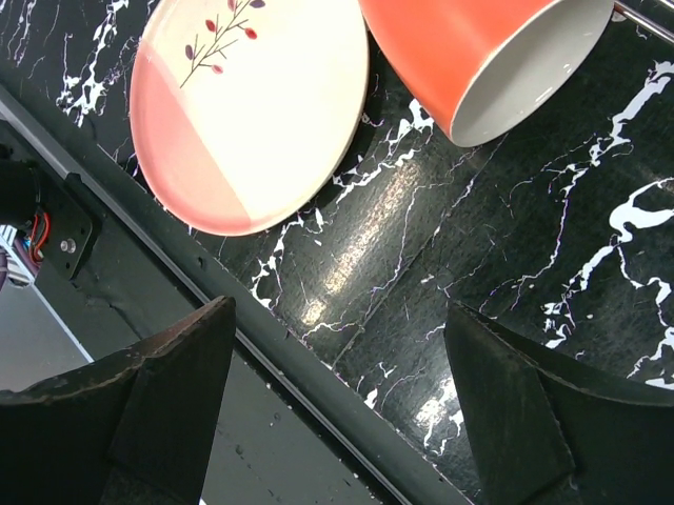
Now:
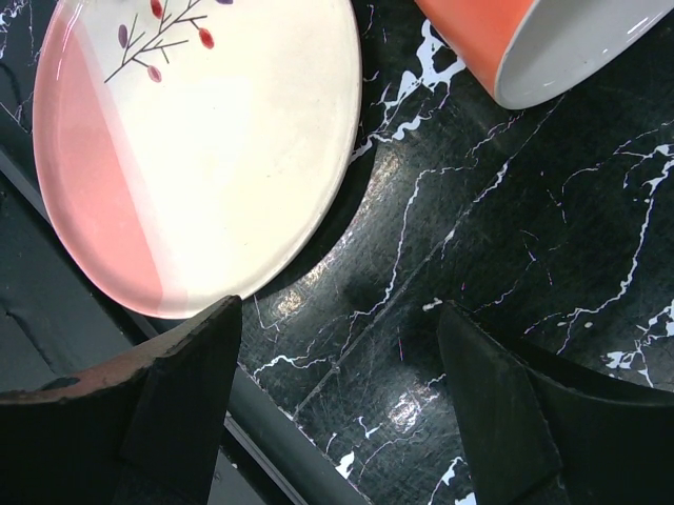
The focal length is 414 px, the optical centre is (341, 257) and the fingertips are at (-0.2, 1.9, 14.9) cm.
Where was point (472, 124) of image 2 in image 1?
[448, 154]
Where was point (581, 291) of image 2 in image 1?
[525, 264]
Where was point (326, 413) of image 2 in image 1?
[356, 362]
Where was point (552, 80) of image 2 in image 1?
[493, 128]
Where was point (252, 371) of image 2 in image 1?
[300, 336]
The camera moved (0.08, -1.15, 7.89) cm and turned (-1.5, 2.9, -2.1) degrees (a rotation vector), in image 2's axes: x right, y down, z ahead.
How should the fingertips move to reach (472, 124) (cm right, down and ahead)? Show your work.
In image 1: (448, 154)
Lens distortion: small
Corrected for the turn = (448, 154) rotated by (1.5, -2.9, 2.1) degrees = (430, 147)
Disparity in x = 430 - 472 = -42 px
Pixels from centre = 430 - 341 = 89 px
Depth = (focal length * move right - pixels from centre * move ahead) / disparity = (414 * 0.08 - 89 * 7.89) / (-42) = (33.12 - 702.21) / (-42) = -669.09 / (-42) = 15.9 cm
Right of the camera = (x - centre x) * depth / focal length = (472 - 341) * 15.9 / 414 = 5.0 cm
Down from the camera = (y - centre y) * depth / focal length = (124 - 257) * 15.9 / 414 = -5.1 cm
Offset = (right, down, depth) - fingertips = (5.0, -5.1, 15.9) - (-0.2, 1.9, 14.9) = (5.2, -7.0, 1.0) cm
Between the fingers? no
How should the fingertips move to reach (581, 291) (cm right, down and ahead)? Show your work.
In image 1: (525, 264)
Lens distortion: small
Corrected for the turn = (525, 264) rotated by (1.5, -2.9, 2.1) degrees = (500, 259)
Disparity in x = 500 - 581 = -81 px
Pixels from centre = 500 - 341 = 159 px
Depth = (focal length * move right - pixels from centre * move ahead) / disparity = (414 * 0.08 - 159 * 7.89) / (-81) = (33.12 - 1254.51) / (-81) = -1221.39 / (-81) = 15.1 cm
Right of the camera: about 8.9 cm
Down from the camera: about 1.3 cm
Offset = (right, down, depth) - fingertips = (8.9, 1.3, 15.1) - (-0.2, 1.9, 14.9) = (9.1, -0.6, 0.2) cm
Between the fingers? no
